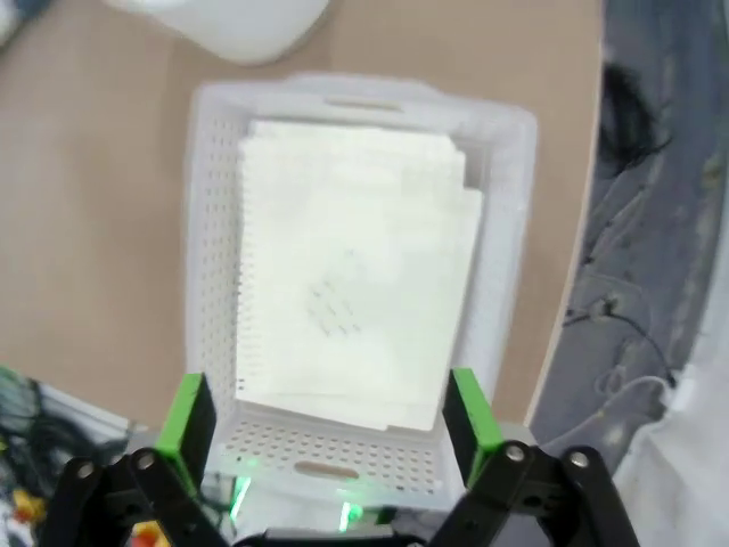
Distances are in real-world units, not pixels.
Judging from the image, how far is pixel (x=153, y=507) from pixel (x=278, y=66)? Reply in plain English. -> Best guess: 31.6 centimeters.
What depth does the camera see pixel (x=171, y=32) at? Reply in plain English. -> I'd estimate 29.3 centimeters.
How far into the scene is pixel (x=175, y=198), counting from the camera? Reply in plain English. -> The camera is 32.5 centimeters from pixel (x=175, y=198).
